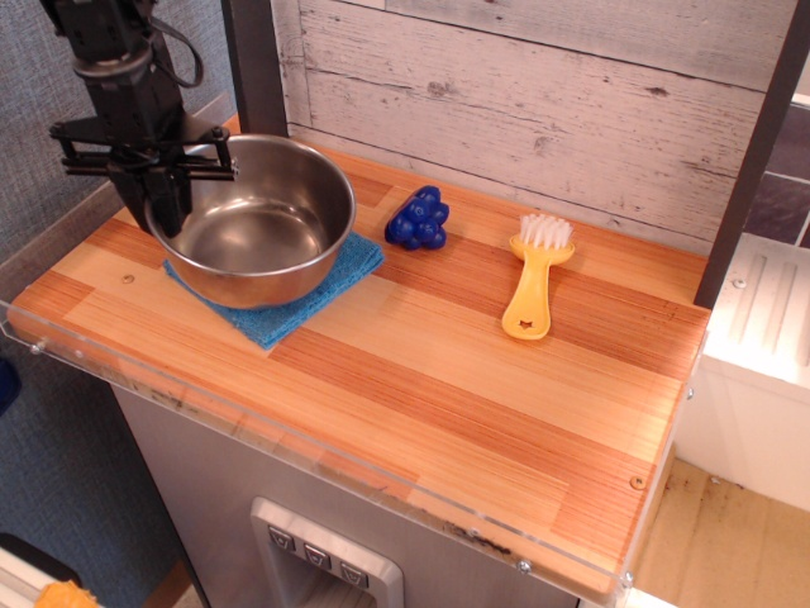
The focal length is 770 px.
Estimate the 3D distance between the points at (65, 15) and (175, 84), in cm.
7.6
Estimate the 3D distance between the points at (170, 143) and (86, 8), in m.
0.077
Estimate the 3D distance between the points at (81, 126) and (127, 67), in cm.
6.8
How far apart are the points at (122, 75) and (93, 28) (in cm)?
2.4
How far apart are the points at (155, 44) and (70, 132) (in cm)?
7.0
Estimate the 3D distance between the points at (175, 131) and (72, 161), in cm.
6.8
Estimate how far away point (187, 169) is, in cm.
43.1
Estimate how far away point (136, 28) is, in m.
0.385
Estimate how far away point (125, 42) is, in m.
0.378
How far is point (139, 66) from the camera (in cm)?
38.6
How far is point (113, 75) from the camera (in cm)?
38.0
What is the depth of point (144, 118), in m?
0.404
